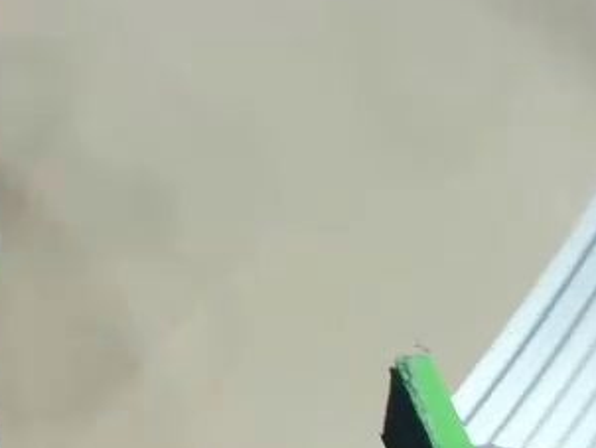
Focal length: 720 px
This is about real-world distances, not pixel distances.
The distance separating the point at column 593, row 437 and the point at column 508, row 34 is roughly 37 centimetres.
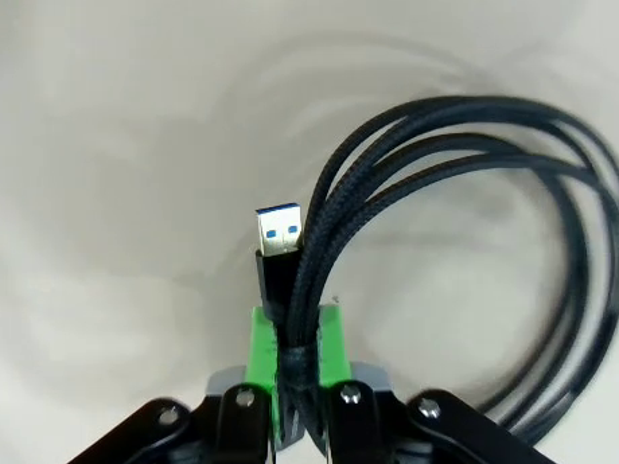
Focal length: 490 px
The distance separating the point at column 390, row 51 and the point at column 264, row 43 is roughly 4 centimetres.
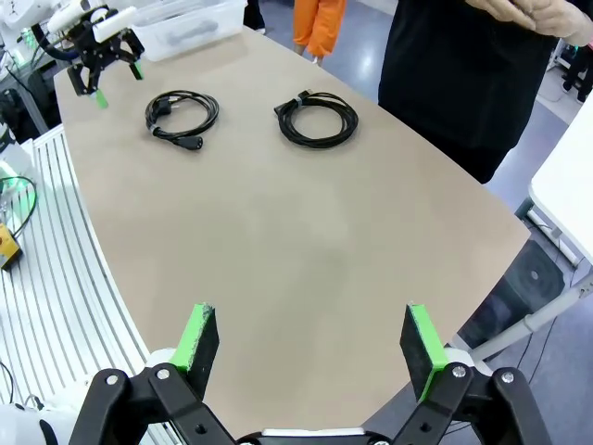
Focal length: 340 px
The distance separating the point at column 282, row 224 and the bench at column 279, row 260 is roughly 6 centimetres.
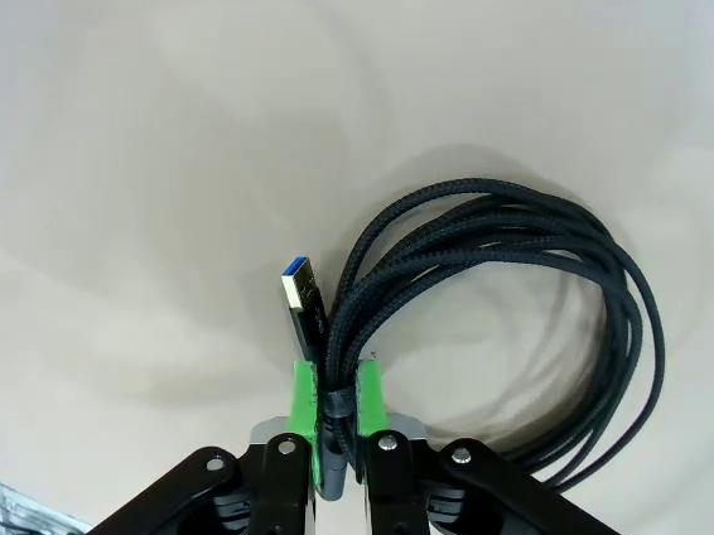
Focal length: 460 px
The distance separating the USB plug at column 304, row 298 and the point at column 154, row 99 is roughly 8 centimetres.
